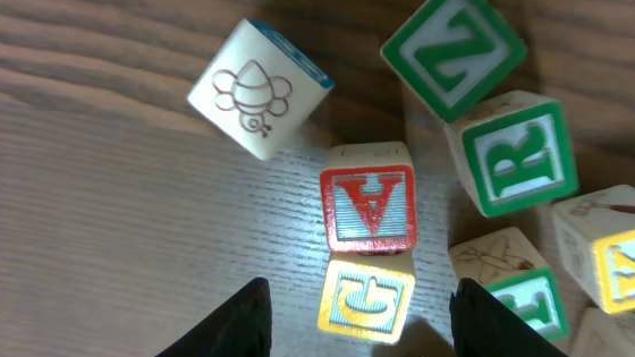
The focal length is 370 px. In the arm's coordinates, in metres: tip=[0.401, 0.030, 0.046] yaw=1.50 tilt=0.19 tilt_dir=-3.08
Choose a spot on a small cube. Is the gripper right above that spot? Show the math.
Small cube: at (370, 281)
Where the gripper would land: (358, 252)
Offset right in the image ≈ 0.005 m
Offset up in the image ≈ -0.011 m
Image right, in the arm's axes = (cos(yaw), sin(yaw)) = (cos(1.50), sin(1.50)) = (0.071, 0.997)
Image up, in the arm's axes = (-sin(yaw), cos(yaw)) = (-0.997, 0.071)
Move = offset right × image right + offset up × image up = 0.005 × (0.071, 0.997) + (-0.011) × (-0.997, 0.071) = (0.011, 0.004) m
New position = tip + move = (0.401, 0.030) + (0.011, 0.004) = (0.412, 0.034) m
Distance to move = √(0.011² + 0.004²) = 0.012 m
Lined up (within 0.02 m)? 0.012 < 0.02, so yes
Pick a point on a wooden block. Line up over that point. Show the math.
Wooden block: at (626, 238)
Where the gripper would land: (358, 252)
Offset right in the image ≈ 0.085 m
Offset up in the image ≈ 0.007 m
Image right, in the arm's axes = (cos(yaw), sin(yaw)) = (cos(1.50), sin(1.50)) = (0.071, 0.997)
Image up, in the arm's axes = (-sin(yaw), cos(yaw)) = (-0.997, 0.071)
Move = offset right × image right + offset up × image up = 0.085 × (0.071, 0.997) + 0.007 × (-0.997, 0.071) = (-0.001, 0.085) m
New position = tip + move = (0.401, 0.030) + (-0.001, 0.085) = (0.400, 0.115) m
Distance to move = √((-0.001)² + 0.085²) = 0.085 m
Lined up before the move (within 0.02 m)? 0.085 ≥ 0.02, so no
